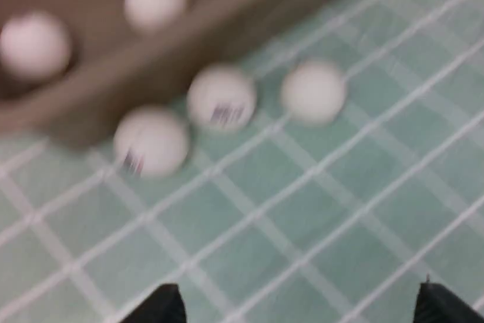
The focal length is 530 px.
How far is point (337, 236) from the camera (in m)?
0.280
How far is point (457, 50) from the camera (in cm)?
32.2
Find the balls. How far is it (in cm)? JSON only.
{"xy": [221, 97], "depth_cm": 28.9}
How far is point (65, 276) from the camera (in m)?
0.274
